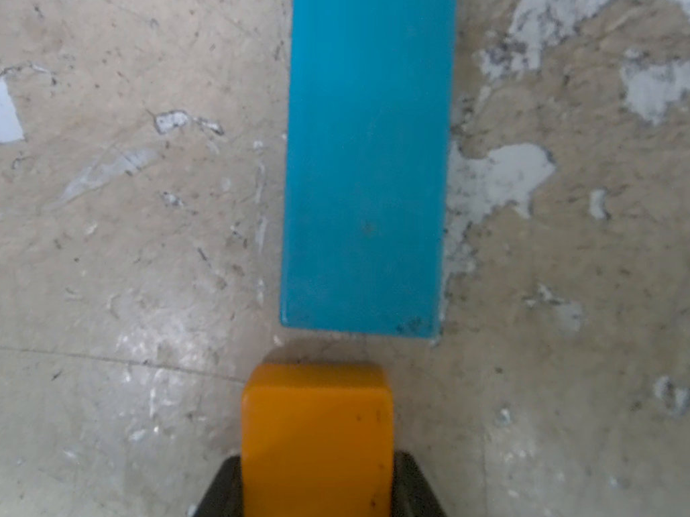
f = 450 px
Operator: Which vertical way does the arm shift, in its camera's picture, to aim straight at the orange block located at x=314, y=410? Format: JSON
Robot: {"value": "up"}
